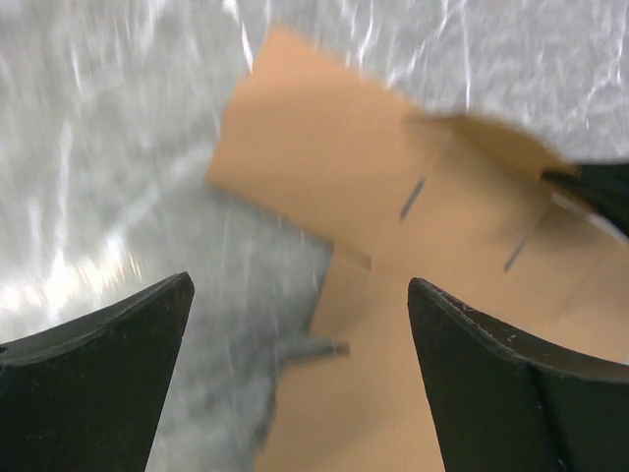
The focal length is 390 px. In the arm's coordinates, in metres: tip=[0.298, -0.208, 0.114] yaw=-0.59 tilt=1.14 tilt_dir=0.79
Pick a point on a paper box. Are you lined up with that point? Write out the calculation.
Paper box: pixel (437, 199)
Going straight down, the gripper lands at: (243, 299)
Gap right in the picture ~ 0.129 m
Gap up in the picture ~ 0.075 m
Picture right, in the arm's axes = (cos(yaw), sin(yaw)) = (cos(-0.59), sin(-0.59)) = (0.831, -0.556)
Picture up, in the arm's axes = (-sin(yaw), cos(yaw)) = (0.556, 0.831)
Move = gap right * picture right + gap up * picture up = 0.129 * (0.831, -0.556) + 0.075 * (0.556, 0.831) = (0.149, -0.009) m
Goal = tip + move = (0.298, -0.208) + (0.149, -0.009) = (0.447, -0.217) m
Distance to move = sqrt(0.149**2 + (-0.009)**2) = 0.149 m
Lined up (within 0.02 m)? 0.149 >= 0.02, so no
